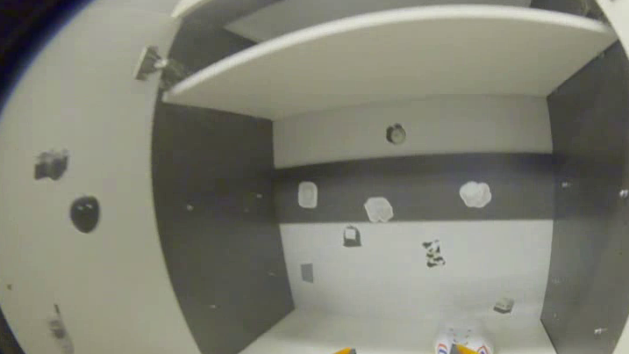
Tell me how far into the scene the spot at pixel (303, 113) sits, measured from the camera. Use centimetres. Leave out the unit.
52.4
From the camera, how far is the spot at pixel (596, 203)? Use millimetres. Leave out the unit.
178
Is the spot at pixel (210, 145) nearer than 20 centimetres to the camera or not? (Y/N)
N
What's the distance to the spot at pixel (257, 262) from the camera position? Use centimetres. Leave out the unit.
48.0
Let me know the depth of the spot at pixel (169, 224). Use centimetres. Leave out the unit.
33.1
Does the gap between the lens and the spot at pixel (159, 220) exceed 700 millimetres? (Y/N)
N
